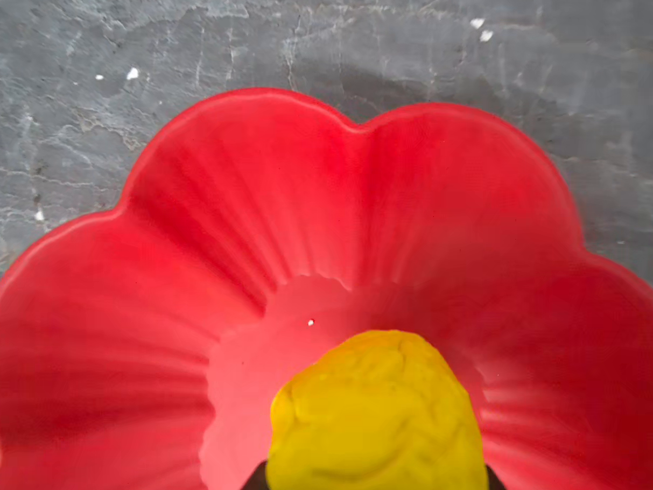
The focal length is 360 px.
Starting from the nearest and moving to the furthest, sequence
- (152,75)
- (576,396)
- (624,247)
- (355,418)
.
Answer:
(355,418), (576,396), (624,247), (152,75)

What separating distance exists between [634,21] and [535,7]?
4.8cm

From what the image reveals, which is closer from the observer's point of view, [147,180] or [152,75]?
[147,180]

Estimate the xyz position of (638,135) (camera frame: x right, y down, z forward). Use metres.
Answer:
(0.150, -0.050, 0.156)

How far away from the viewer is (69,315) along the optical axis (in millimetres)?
149

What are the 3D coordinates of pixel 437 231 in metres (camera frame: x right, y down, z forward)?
(0.046, -0.005, 0.144)

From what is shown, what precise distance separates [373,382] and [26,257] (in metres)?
0.133

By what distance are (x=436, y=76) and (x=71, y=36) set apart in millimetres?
176

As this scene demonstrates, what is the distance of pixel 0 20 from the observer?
0.682 ft

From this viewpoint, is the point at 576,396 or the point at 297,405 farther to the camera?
the point at 576,396

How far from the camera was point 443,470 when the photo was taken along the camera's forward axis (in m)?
0.060

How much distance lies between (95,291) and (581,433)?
194mm

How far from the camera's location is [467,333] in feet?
0.506

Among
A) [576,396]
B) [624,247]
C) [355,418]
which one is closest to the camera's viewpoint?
[355,418]

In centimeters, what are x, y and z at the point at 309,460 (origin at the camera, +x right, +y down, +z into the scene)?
(-0.3, 3.7, 6.5)

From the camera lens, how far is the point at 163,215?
14.8 centimetres

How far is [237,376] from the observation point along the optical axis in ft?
0.569

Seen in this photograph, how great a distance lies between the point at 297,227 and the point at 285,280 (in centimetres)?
2.6

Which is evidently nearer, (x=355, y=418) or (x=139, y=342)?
(x=355, y=418)

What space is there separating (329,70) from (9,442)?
0.606 ft

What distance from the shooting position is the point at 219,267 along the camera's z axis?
16.4 centimetres

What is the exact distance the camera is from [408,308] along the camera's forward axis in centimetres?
16.1

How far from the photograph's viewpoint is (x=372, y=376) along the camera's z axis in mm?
72
